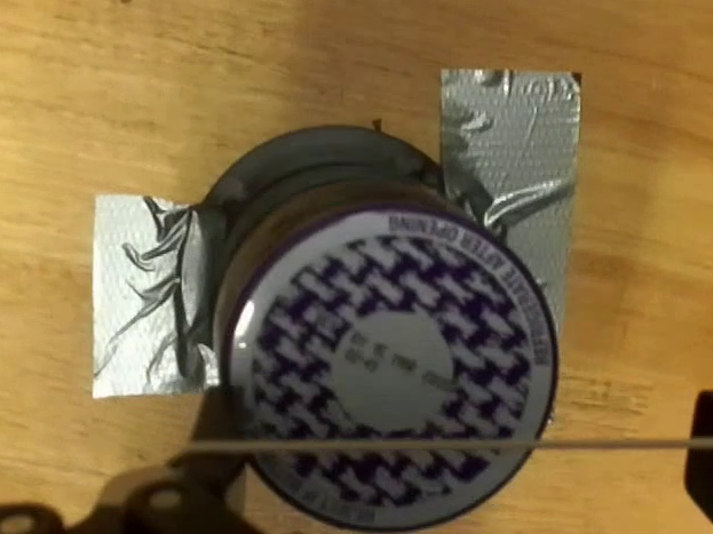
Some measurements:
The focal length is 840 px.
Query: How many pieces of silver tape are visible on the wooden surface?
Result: Two pieces of silver tape are visible.
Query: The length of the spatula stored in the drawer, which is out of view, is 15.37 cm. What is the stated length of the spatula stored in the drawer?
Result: 15.37 cm
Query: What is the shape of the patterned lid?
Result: The patterned lid is circular.
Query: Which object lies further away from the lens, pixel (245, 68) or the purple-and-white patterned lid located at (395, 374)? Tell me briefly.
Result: The more distant is pixel (245, 68).
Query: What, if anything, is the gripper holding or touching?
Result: The gripper is holding a thin, pale strand stretched across the lower part of the view.
